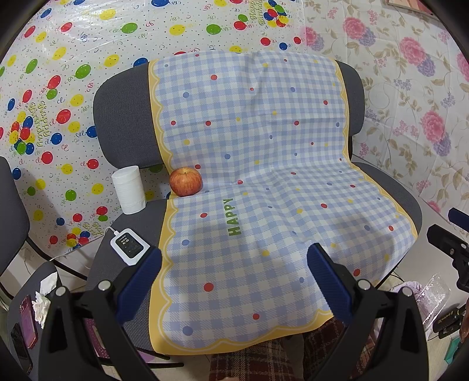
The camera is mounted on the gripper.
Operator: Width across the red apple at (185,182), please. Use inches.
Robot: 3.2 inches
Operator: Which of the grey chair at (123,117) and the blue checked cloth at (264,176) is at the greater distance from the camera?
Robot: the blue checked cloth
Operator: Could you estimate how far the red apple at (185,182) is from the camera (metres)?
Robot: 0.416 metres
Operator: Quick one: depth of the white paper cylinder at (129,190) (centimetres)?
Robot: 37.5 centimetres
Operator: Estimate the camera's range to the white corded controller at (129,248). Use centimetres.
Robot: 29.3 centimetres
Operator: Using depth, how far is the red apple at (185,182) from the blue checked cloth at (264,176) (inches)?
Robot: 8.5 inches
